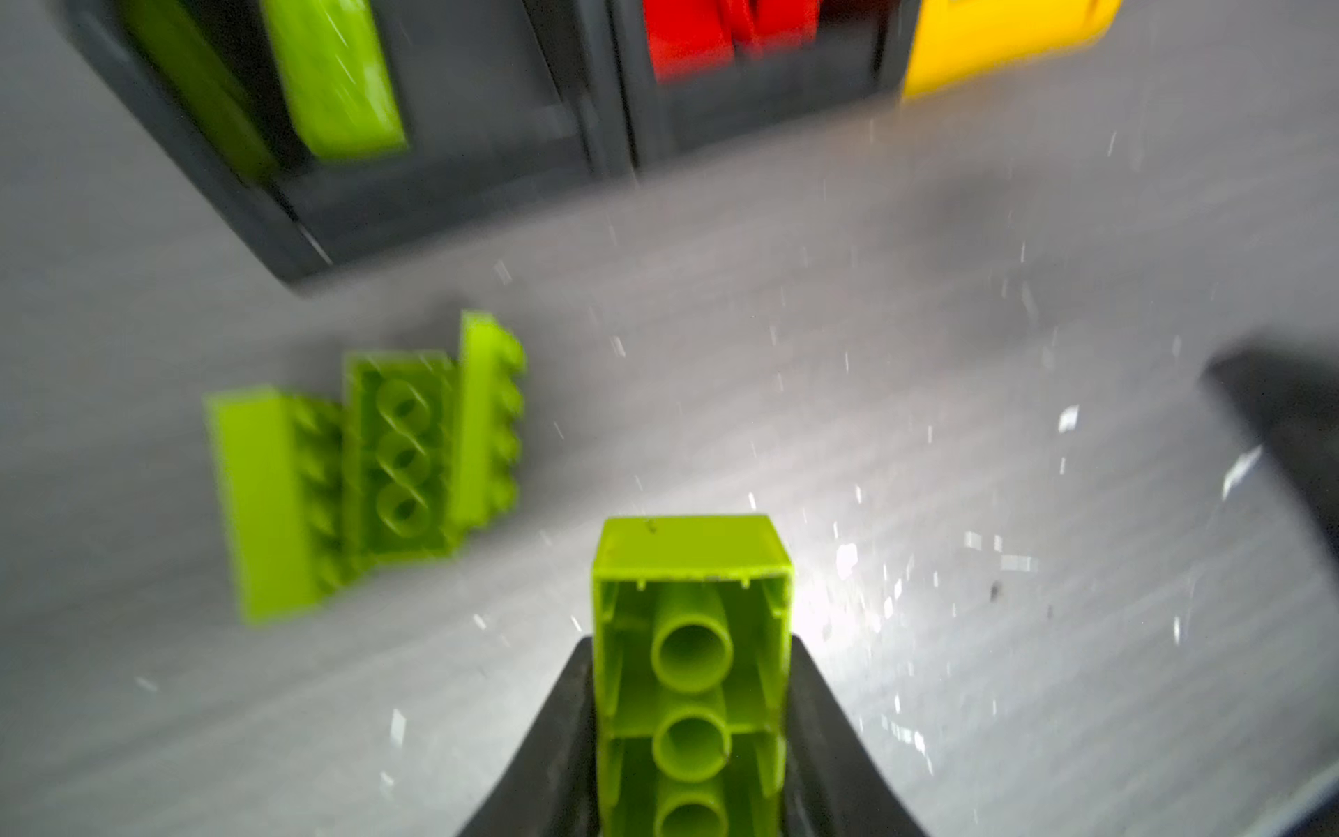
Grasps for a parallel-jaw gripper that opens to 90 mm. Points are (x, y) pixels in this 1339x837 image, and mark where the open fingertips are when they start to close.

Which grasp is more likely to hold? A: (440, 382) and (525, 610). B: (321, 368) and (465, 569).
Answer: B

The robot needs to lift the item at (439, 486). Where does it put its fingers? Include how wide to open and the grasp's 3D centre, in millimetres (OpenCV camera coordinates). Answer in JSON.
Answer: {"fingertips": [[388, 335], [448, 588]], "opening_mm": 90, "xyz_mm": [-97, 20, 172]}

